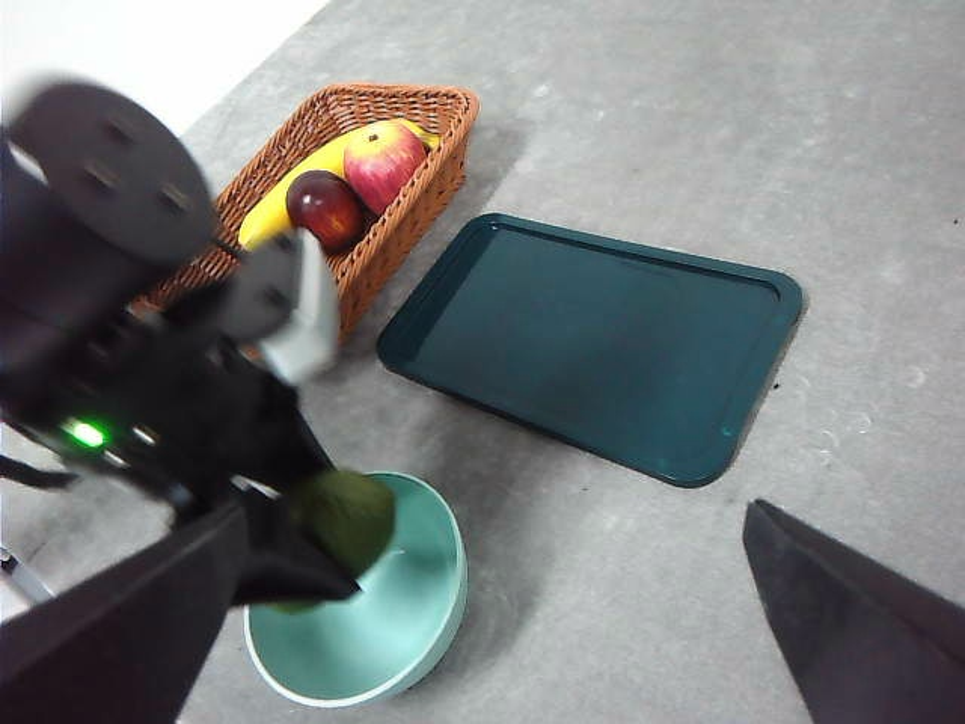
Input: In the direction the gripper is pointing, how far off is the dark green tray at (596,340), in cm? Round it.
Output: 33 centimeters in the pointing direction.
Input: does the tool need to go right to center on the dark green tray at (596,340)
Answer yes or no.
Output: yes
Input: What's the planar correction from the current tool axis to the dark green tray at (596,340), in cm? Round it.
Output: Go 7 centimeters right and 8 centimeters down.
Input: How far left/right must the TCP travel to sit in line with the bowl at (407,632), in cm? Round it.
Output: Should be 5 centimeters left.
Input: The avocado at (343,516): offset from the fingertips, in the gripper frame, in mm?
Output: Move the gripper 66 millimeters left, 97 millimeters down and 145 millimeters forward.
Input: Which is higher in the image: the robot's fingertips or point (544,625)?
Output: In the image, the robot's fingertips appear higher than point (544,625).
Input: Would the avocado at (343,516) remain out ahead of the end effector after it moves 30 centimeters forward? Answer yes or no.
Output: no
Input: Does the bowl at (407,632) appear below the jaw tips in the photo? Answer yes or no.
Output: Yes.
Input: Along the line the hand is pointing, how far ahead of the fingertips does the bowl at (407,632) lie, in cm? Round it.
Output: That'd be 19 centimeters.
